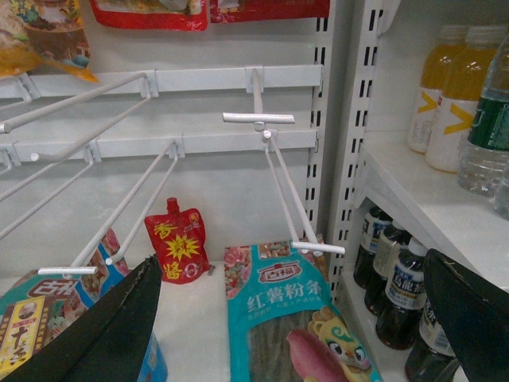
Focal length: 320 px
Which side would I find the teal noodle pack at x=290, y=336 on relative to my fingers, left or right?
right
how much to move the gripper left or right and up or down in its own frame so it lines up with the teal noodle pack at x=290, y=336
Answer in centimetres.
3.6 centimetres right; 32.7 centimetres down
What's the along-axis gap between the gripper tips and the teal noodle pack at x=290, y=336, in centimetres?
around 21.6 centimetres
